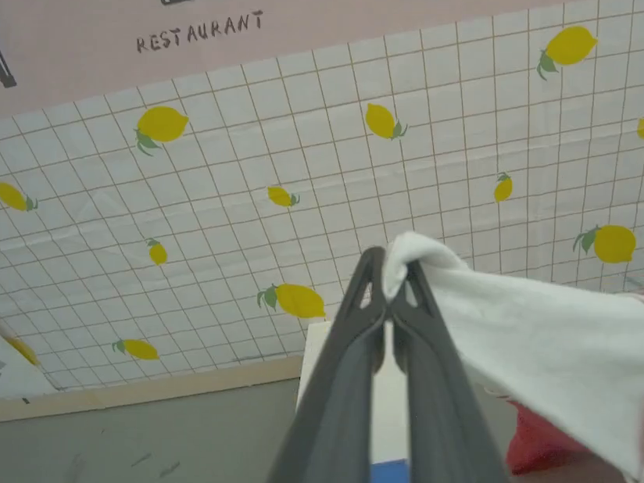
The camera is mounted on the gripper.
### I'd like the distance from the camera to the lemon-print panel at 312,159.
551 mm

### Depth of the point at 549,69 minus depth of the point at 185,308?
-237 mm

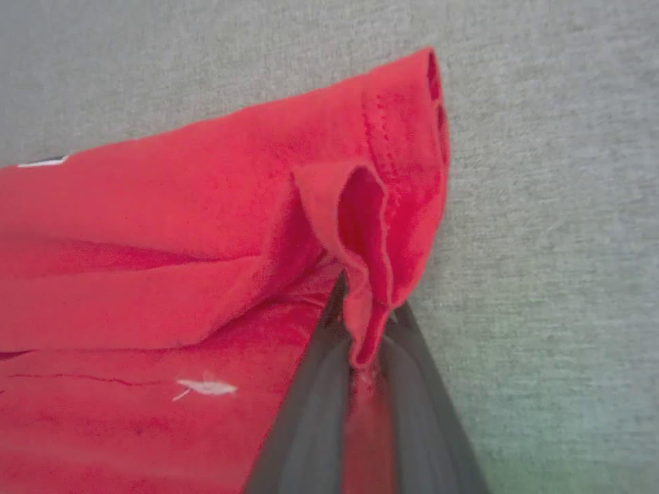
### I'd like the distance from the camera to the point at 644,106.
82 mm

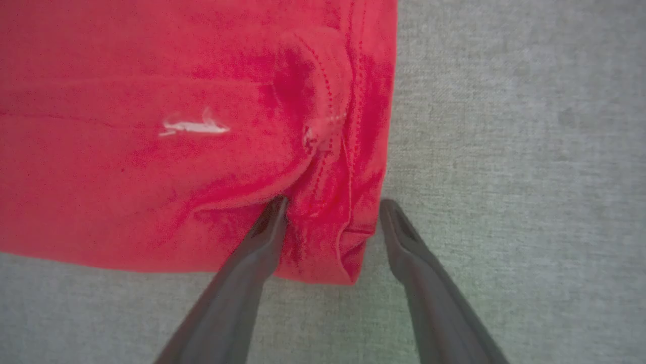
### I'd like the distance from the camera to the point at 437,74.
90 mm

